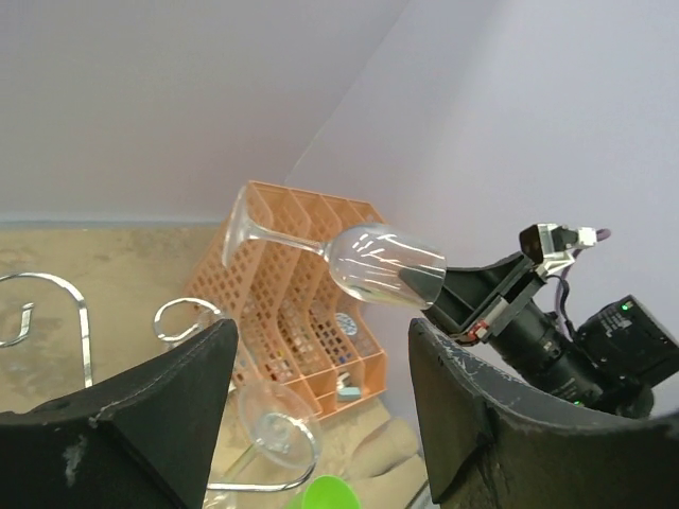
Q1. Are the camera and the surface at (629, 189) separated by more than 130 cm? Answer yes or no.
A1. no

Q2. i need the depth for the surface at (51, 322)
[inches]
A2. 22.7 in

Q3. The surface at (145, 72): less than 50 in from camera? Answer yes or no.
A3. yes

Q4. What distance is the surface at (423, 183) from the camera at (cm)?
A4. 85.0 cm

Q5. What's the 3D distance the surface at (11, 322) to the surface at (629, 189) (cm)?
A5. 93.4 cm

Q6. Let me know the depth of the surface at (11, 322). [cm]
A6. 54.3 cm

